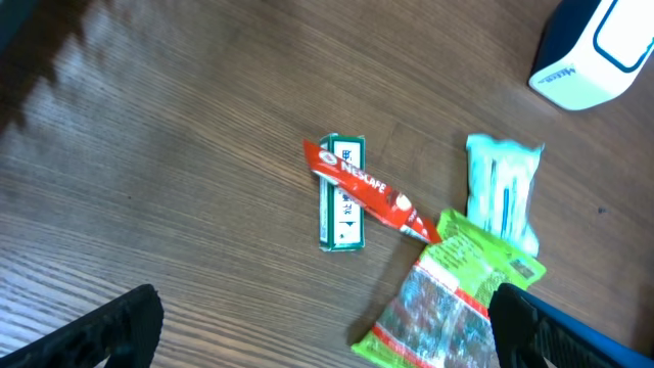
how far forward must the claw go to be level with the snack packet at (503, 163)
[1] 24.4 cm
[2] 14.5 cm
1
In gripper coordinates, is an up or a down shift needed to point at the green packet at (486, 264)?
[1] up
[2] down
2
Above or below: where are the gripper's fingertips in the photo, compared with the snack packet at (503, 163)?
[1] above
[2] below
2
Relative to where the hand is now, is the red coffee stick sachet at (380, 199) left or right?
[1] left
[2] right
2
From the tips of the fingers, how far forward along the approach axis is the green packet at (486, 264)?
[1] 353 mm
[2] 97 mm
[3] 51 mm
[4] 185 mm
4
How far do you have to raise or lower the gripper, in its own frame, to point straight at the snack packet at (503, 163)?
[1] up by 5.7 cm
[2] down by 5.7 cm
2
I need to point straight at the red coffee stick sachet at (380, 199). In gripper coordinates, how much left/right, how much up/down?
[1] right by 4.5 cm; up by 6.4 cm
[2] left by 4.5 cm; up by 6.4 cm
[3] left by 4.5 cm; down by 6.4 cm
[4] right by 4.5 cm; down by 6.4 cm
4
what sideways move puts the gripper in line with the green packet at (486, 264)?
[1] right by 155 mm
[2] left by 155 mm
1
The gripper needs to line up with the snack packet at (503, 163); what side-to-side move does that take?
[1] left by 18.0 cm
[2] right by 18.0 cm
2
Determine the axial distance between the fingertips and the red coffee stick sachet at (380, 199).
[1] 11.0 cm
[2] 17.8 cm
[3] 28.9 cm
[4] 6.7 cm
2
